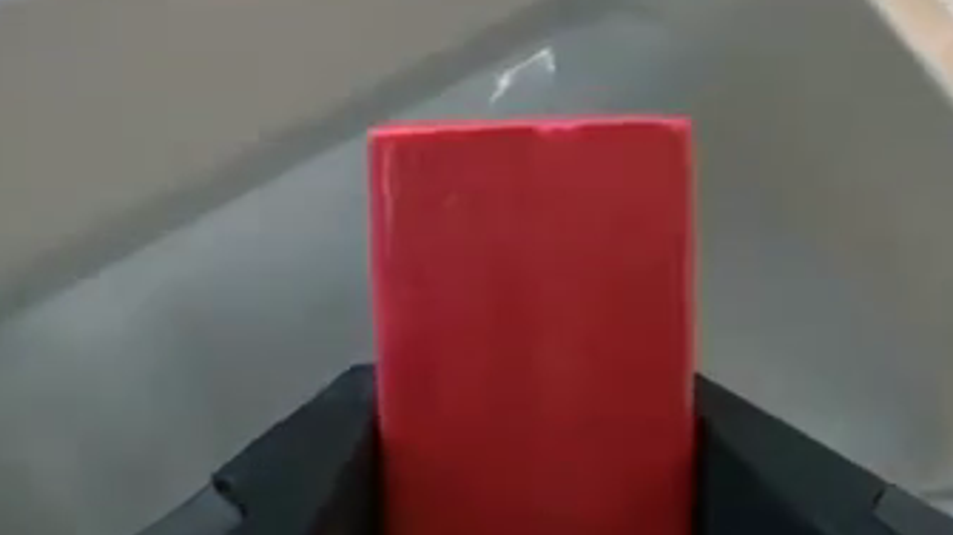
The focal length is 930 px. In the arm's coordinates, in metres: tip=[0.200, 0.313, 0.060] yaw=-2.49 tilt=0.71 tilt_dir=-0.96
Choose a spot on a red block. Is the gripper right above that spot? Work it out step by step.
Red block: pixel (530, 388)
Where the gripper would land: (532, 413)
Error right in the picture ≈ -0.003 m
Error up in the picture ≈ -0.002 m
Picture right, in the arm's axes = (cos(yaw), sin(yaw)) = (cos(-2.49), sin(-2.49)) = (-0.795, -0.606)
Picture up, in the arm's axes = (-sin(yaw), cos(yaw)) = (0.606, -0.795)
Move = error right × picture right + error up × picture up = -0.003 × (-0.795, -0.606) + (-0.002) × (0.606, -0.795) = (0.001, 0.003) m
New position = tip + move = (0.200, 0.313) + (0.001, 0.003) = (0.201, 0.316) m
Distance to move = √(0.001² + 0.003²) = 0.003 m
Lined up (within 0.02 m)? 0.003 < 0.02, so yes
